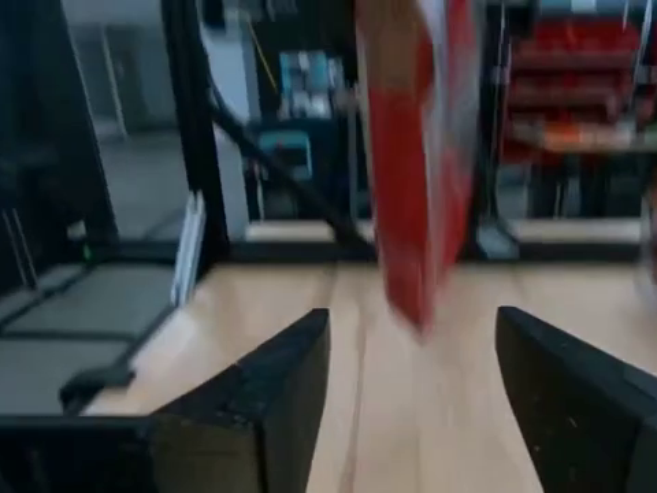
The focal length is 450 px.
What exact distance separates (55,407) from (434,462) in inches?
12.72

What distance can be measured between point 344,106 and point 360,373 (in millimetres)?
2341

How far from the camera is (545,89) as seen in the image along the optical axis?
3614 mm

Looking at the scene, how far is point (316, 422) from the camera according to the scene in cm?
9.3

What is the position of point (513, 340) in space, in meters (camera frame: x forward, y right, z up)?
(0.092, 0.040, -0.020)

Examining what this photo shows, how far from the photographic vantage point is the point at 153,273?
0.650 metres

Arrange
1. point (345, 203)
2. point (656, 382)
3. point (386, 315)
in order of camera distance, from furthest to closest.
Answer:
point (345, 203) > point (386, 315) > point (656, 382)

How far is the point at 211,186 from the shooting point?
623 millimetres

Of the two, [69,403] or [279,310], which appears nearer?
[69,403]

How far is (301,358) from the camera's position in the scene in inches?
3.08

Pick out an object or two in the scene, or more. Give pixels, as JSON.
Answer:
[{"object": "bag", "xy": [416, 151]}]

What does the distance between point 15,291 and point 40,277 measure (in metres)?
0.280

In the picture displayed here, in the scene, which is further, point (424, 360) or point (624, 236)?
point (624, 236)

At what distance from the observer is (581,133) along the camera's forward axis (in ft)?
9.119

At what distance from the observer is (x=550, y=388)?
0.077m

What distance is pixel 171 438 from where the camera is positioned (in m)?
0.039

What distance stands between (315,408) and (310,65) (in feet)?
8.921

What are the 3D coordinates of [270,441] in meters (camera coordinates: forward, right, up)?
(0.064, -0.008, -0.028)
